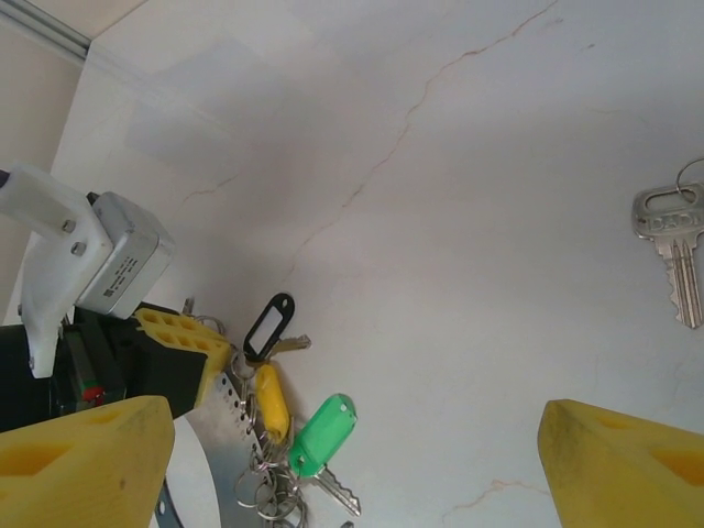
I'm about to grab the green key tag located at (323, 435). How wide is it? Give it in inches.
0.9 inches

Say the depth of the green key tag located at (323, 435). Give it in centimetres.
22.4 centimetres

